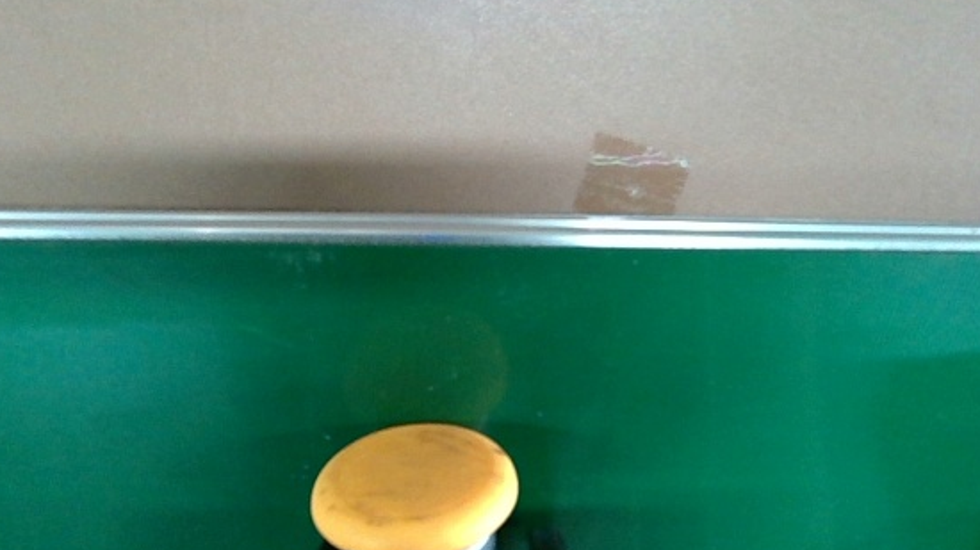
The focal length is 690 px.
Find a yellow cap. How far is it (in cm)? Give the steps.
Position in the image: (412, 493)
Edges: (310, 494), (517, 494)
Size in the image = 517 - 310 = 207 px
Actual size ≈ 4.0 cm
Distance from the camera = focal length · actual size / size in the image = 690 · 4.0 / 207 = 13.3 cm
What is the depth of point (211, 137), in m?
0.19
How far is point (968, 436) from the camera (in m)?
0.16
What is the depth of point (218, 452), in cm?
15.5
